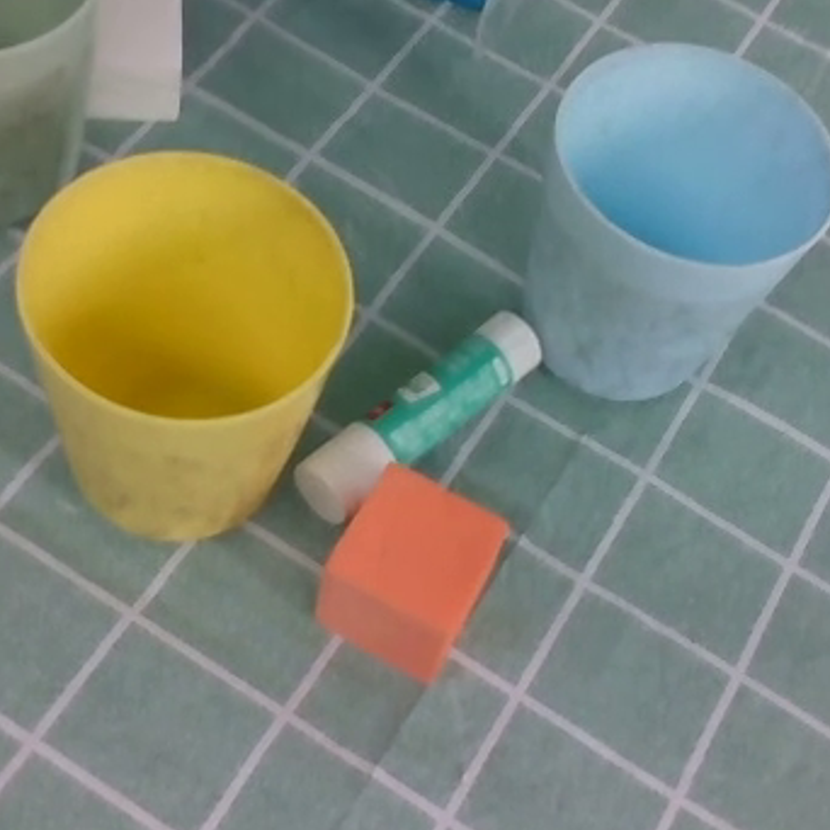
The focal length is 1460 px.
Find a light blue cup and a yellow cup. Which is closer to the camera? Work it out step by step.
Light blue cup: pixel (690, 178), depth ≈ 44.1 cm
Yellow cup: pixel (185, 292), depth ≈ 40.0 cm
Comparison: 40.0 < 44.1
Answer: yellow cup
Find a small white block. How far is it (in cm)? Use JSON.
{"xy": [137, 86], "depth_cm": 47.2}
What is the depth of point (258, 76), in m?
0.501
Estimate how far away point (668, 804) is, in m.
0.387
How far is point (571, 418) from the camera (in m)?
0.447
